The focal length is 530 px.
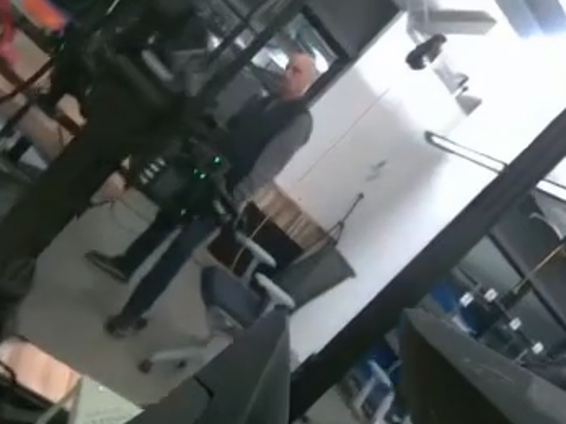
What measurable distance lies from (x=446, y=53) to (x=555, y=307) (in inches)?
108.00

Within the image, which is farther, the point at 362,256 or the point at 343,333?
the point at 362,256

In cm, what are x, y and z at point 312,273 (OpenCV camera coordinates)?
(17.2, 35.6, 304.8)

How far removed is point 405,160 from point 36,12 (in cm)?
356.6

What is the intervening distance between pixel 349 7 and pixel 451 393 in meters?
5.215

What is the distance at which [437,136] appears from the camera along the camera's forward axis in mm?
4935

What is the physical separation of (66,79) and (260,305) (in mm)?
1611

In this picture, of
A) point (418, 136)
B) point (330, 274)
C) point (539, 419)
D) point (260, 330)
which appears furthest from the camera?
point (418, 136)

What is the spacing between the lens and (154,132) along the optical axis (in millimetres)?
508

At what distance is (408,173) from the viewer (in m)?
5.031

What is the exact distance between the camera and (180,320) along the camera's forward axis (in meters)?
3.468

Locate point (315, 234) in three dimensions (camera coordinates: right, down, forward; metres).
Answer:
(0.322, 0.219, 5.152)

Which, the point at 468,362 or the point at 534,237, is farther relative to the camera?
the point at 534,237

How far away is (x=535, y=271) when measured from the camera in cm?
517.8

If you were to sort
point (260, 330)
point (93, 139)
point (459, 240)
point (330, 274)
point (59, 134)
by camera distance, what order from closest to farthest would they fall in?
point (260, 330) < point (93, 139) < point (459, 240) < point (59, 134) < point (330, 274)

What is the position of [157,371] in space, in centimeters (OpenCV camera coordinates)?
(-66.4, 84.5, 278.4)

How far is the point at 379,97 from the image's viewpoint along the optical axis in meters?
4.968

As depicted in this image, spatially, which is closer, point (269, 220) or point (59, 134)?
point (59, 134)

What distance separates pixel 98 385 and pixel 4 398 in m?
0.142

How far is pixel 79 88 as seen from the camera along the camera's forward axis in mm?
1859

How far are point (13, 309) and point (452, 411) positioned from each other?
56.3cm

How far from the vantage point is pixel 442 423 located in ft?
0.265

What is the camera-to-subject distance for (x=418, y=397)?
0.091 m
